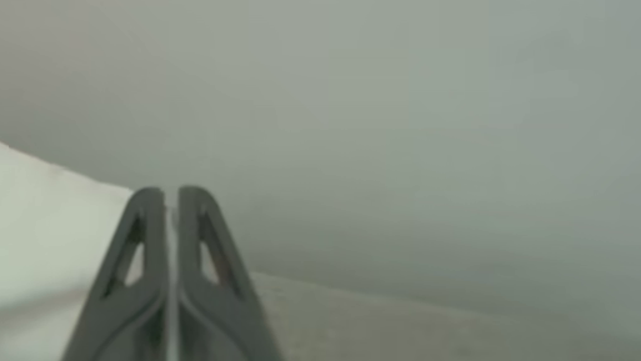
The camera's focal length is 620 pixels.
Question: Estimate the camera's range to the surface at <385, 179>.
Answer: That's 44.4 cm.

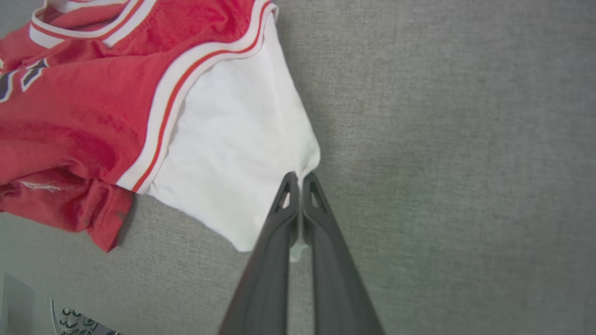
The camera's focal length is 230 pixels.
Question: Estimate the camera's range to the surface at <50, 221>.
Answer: That's 15.8 cm.

